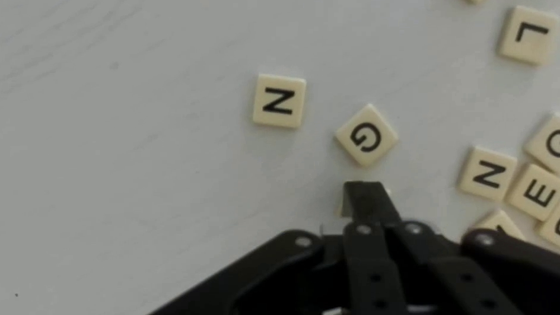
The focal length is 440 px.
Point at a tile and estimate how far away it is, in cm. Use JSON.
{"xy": [531, 25], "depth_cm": 16.5}
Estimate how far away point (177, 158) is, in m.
0.17
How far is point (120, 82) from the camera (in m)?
0.17
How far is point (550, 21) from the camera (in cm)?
16.5
